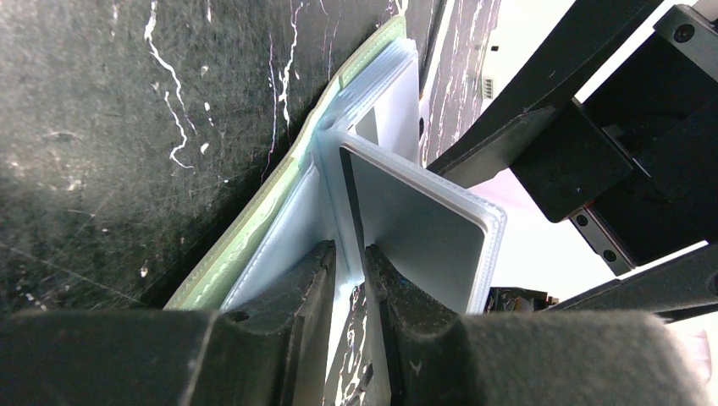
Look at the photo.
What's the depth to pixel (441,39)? Roughly 25.0 centimetres from the viewpoint.
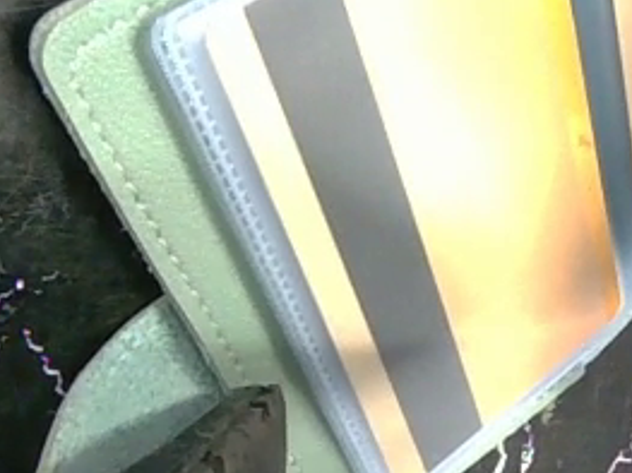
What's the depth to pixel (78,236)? Roughly 13.6 centimetres from the viewpoint.
